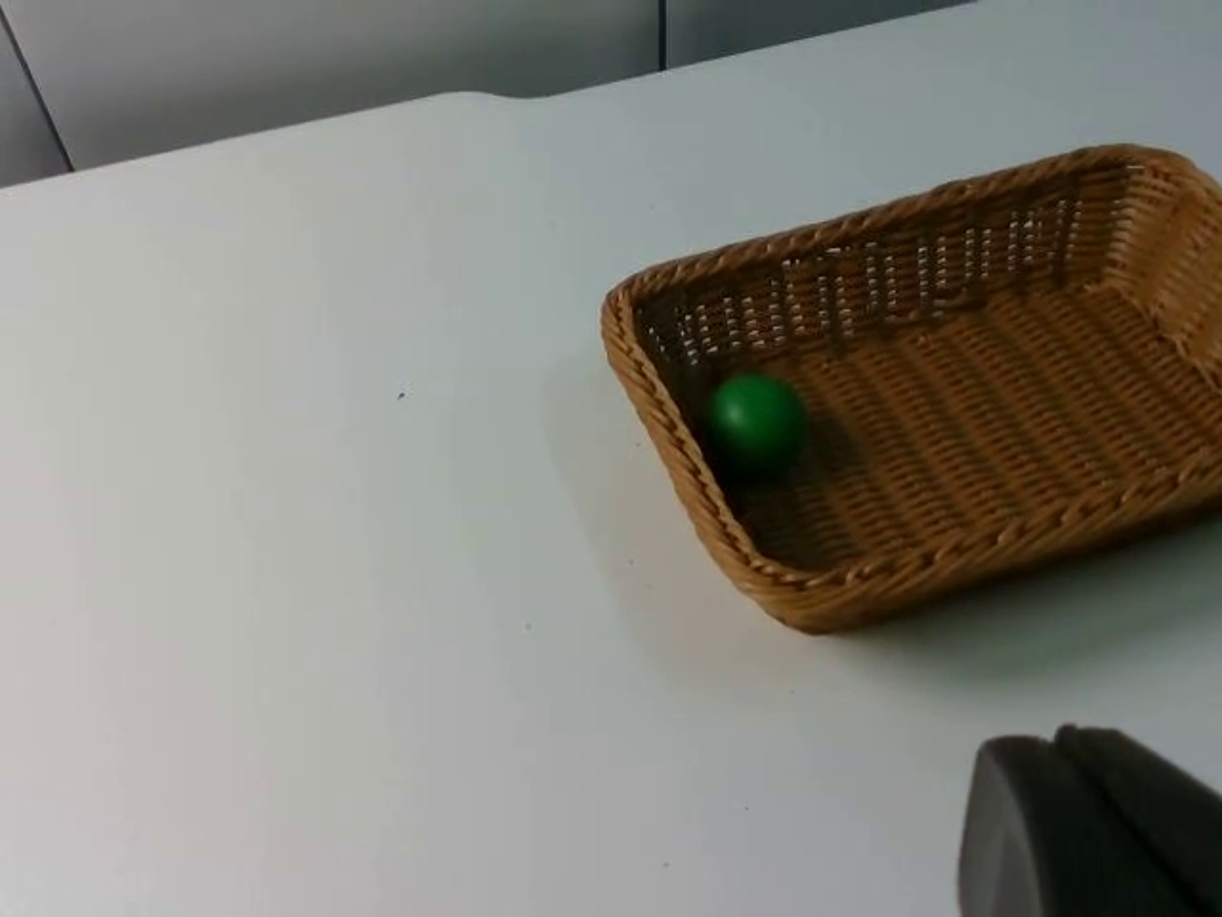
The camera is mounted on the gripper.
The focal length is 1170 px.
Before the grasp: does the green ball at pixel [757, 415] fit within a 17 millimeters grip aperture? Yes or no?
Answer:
No
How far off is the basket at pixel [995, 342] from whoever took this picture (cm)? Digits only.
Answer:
56.6
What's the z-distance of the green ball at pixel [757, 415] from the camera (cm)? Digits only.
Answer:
49.5
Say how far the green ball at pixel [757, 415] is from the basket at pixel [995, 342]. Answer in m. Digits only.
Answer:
0.147
